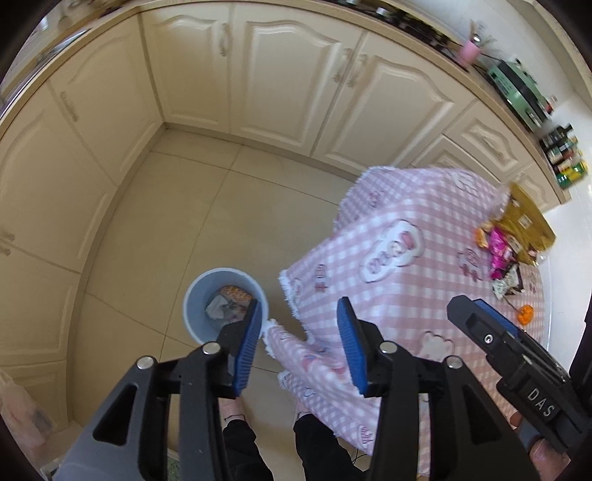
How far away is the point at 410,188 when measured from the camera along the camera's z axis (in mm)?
384

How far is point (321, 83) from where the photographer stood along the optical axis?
2.045 ft

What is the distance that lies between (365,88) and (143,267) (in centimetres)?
108.5

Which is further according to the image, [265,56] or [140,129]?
[140,129]

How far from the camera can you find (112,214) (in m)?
0.81

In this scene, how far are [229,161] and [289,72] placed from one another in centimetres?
54.2

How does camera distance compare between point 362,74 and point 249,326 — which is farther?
point 362,74

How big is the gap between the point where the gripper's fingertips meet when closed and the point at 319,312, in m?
0.25

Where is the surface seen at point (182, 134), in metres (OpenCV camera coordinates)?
(-0.620, -0.606, 1.004)

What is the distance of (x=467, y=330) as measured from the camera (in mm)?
101

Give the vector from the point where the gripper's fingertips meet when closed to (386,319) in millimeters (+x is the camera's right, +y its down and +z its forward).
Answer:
(93, 40, 86)

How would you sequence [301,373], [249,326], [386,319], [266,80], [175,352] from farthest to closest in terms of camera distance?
[175,352] → [266,80] → [301,373] → [386,319] → [249,326]

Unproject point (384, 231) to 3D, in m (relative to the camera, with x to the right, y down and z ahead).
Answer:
(0.109, -0.020, 0.272)

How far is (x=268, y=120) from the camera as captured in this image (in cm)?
84.6

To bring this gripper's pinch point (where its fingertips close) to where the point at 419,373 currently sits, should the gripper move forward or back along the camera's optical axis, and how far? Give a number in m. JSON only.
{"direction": "back", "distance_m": 0.064}

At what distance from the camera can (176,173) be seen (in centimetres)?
94.4

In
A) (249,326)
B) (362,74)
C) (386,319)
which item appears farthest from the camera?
(362,74)

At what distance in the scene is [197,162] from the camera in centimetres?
98.0

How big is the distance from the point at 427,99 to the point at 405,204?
1.899 ft

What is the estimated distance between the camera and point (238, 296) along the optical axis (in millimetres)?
806

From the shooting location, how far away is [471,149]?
2.071ft

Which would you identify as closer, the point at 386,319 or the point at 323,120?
the point at 386,319

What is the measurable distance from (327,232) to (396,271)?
0.78 meters

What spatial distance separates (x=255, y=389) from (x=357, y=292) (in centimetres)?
73.1

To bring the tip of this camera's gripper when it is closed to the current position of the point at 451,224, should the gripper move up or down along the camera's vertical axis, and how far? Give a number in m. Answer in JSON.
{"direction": "up", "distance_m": 0.067}

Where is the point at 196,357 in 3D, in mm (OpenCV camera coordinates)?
(-37, 40, 70)

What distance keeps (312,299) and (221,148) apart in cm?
94.7
